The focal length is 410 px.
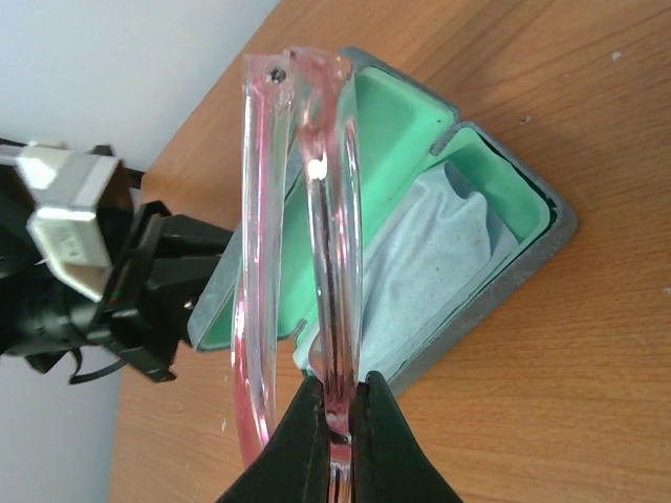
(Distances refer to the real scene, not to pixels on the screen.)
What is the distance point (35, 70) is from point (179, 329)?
1.638ft

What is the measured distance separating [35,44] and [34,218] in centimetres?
45.4

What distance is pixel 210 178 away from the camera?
46.8 centimetres

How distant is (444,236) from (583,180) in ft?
0.177

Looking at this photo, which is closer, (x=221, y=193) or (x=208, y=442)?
(x=208, y=442)

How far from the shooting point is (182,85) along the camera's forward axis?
56.3 centimetres

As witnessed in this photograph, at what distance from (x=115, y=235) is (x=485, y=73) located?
7.66 inches

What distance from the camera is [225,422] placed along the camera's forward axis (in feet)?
1.136

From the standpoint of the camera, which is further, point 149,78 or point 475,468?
point 149,78

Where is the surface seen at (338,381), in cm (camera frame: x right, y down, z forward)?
(0.1, 3.0, 9.2)

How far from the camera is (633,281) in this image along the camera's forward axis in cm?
13.0

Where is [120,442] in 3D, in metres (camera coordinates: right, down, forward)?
(-0.333, 0.299, 0.628)

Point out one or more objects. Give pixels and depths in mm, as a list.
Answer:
- pale blue cloth (440, 263): 173 mm
- pink translucent sunglasses (326, 210): 94 mm

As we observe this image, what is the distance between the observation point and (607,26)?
0.484 ft

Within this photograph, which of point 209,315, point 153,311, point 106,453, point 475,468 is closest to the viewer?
point 475,468

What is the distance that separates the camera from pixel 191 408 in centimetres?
41.3

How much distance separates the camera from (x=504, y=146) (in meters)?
0.164

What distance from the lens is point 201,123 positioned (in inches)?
20.65
